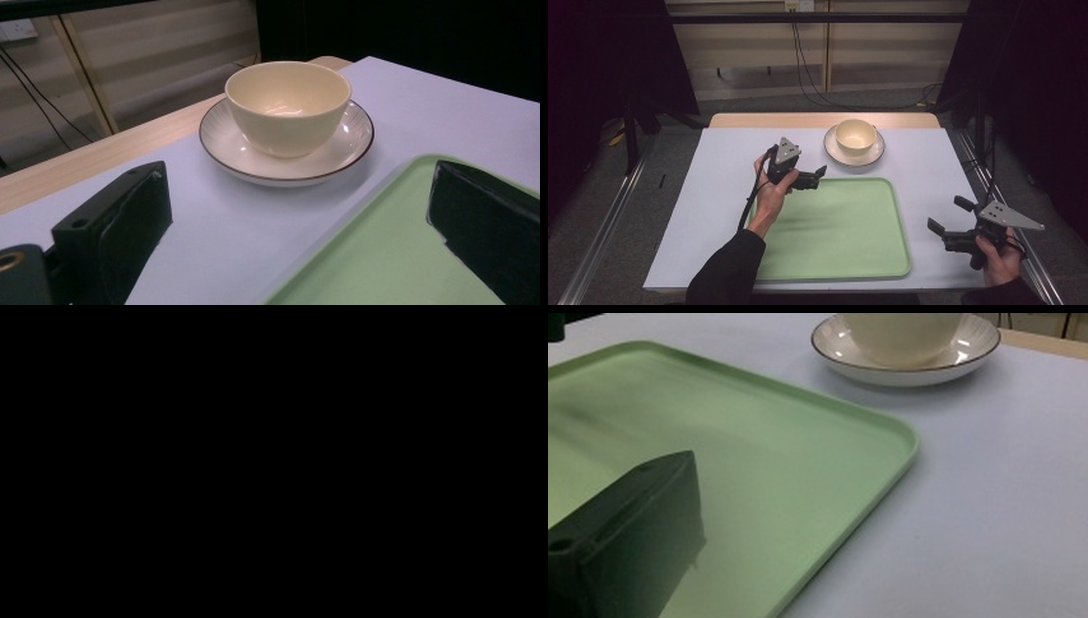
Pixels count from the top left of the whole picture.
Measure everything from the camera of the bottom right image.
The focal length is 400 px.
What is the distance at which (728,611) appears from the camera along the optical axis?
7.89 inches

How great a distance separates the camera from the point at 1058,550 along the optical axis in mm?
204

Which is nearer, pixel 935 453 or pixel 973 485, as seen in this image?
pixel 973 485

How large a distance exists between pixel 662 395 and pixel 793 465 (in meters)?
0.169

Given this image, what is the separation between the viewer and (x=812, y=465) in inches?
10.88

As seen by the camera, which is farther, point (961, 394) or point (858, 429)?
point (961, 394)

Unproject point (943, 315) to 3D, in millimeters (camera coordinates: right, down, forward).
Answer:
(105, -125, 320)

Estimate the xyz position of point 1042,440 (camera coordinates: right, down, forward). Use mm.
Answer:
(162, -18, 275)

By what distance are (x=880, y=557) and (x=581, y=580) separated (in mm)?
173

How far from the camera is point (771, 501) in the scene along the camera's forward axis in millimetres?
254

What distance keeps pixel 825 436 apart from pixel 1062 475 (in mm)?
163

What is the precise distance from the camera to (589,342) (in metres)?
0.515

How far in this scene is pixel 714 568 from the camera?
0.722 feet

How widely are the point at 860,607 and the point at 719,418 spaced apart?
202 millimetres

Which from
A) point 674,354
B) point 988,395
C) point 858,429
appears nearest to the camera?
point 858,429

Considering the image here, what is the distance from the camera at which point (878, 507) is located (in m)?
0.244

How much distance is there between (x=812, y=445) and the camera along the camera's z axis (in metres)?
0.292

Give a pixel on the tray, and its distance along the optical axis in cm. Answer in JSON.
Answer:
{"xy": [773, 459], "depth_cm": 28.6}
